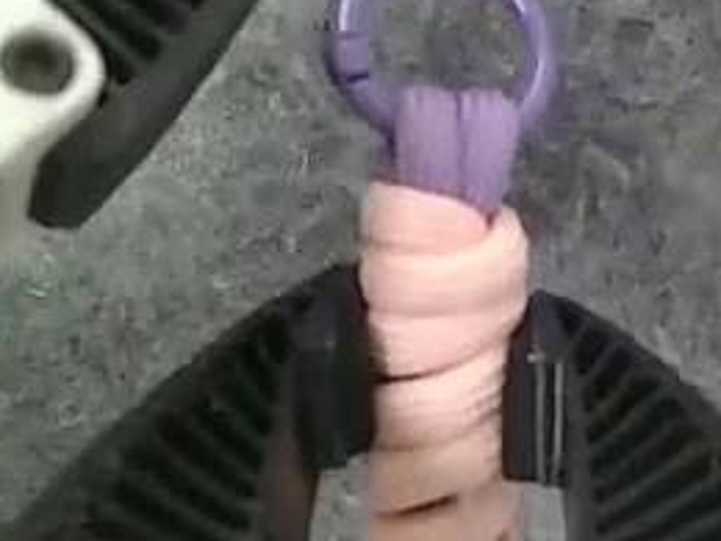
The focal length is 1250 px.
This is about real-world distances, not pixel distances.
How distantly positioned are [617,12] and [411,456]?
0.463 feet

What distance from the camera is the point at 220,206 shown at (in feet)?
0.81

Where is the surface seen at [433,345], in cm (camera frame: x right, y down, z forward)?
(0.7, 0.7, 12.1)

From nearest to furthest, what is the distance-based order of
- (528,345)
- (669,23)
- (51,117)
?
(51,117), (528,345), (669,23)

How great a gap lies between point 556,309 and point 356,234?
12.2 centimetres

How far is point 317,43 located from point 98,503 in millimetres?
155

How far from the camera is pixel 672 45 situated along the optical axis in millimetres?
240

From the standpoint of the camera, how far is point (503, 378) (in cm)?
12.4

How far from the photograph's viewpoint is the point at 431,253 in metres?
0.12

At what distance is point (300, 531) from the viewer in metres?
0.11

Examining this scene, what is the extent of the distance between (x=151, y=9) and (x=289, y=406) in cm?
3.6

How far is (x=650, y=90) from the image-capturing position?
0.24m

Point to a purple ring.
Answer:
(439,37)

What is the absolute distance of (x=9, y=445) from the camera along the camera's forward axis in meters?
0.25

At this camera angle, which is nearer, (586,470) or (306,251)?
(586,470)

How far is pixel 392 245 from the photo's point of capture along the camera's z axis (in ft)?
0.40

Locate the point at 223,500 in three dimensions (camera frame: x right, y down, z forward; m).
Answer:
(-0.010, 0.017, 0.101)

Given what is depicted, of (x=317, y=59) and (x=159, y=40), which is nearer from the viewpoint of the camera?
(x=159, y=40)
